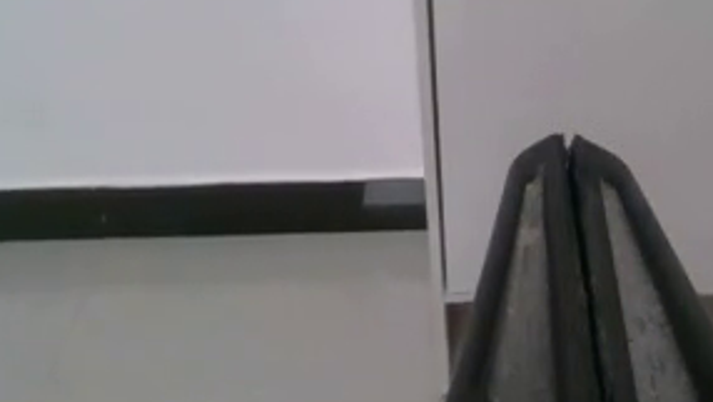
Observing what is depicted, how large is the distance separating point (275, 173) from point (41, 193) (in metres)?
0.23

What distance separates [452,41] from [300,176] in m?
0.37

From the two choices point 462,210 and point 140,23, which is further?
point 140,23

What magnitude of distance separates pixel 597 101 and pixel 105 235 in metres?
0.57

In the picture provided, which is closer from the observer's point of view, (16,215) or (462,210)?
(462,210)

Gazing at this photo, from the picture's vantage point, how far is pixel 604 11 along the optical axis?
47.3cm

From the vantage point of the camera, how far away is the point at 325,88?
0.79 m

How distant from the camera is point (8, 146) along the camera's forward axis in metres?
0.85

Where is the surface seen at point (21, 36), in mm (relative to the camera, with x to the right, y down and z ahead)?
(-296, -148, 784)

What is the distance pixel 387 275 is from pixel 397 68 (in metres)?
0.21

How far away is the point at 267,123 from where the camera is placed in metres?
0.81

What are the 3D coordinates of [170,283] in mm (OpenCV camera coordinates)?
(-181, 82, 847)

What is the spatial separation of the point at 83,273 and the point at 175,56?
24.7 cm

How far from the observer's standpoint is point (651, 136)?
20.57 inches

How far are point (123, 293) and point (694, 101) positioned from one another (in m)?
0.58

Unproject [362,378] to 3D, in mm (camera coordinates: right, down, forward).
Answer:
(6, 159, 738)

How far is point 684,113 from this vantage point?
1.679 ft

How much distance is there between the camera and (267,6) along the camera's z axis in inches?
29.31

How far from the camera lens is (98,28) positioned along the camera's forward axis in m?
0.77

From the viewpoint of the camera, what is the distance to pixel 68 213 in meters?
0.88
